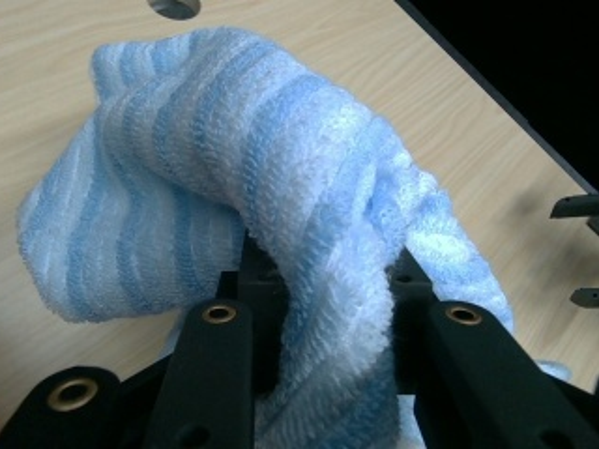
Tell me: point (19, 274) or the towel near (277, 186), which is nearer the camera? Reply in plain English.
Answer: In the depth comparison of point (19, 274) and the towel near (277, 186), the closer one is the towel near (277, 186).
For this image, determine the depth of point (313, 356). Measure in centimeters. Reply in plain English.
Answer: Point (313, 356) sits 7.0 cm from the camera.
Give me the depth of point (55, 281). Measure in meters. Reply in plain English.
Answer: Relative to the camera, point (55, 281) sits at a depth of 0.108 m.
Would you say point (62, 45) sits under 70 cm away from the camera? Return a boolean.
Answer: True
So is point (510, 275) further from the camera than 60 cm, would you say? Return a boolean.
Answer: False
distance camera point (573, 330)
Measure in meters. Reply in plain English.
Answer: Relative to the camera, point (573, 330) sits at a depth of 0.370 m.
